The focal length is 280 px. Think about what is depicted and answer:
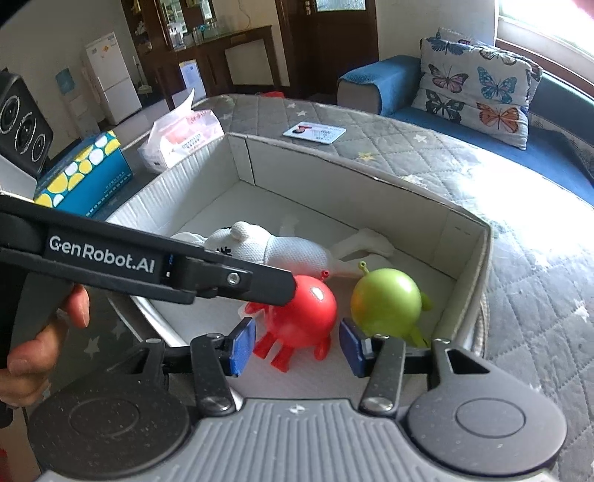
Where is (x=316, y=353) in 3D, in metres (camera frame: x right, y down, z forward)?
(0.013, 0.065, 0.179)

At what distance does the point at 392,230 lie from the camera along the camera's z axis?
22.7cm

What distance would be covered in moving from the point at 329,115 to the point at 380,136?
0.117 metres

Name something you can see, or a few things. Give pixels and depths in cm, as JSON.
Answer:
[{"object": "white knitted rabbit", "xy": [290, 252], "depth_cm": 20.0}, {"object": "tissue pack", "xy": [182, 137], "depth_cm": 36.6}, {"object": "white cardboard box", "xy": [371, 174], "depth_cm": 20.6}, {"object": "blue tissue box", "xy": [85, 174], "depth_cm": 32.2}, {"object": "card", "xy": [316, 132], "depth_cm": 39.6}, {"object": "green ball toy", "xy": [386, 302], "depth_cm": 16.0}]

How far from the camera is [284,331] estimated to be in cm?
16.3

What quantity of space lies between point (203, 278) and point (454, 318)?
134 millimetres

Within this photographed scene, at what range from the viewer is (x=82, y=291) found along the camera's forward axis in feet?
0.358

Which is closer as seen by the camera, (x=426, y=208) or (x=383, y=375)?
(x=383, y=375)

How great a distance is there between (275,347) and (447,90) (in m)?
1.414

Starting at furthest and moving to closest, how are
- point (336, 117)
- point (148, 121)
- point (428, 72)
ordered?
1. point (148, 121)
2. point (428, 72)
3. point (336, 117)

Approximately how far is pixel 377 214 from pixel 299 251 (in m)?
0.079

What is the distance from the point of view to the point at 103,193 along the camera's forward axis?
36.8 cm

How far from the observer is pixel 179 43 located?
9.338 feet

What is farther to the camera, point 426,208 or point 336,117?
point 336,117

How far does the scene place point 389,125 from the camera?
1.291ft

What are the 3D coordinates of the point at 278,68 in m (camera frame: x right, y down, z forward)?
(-0.154, -1.682, 2.037)

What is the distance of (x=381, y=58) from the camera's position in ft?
4.733

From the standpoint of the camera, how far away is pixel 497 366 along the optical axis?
15.7 cm
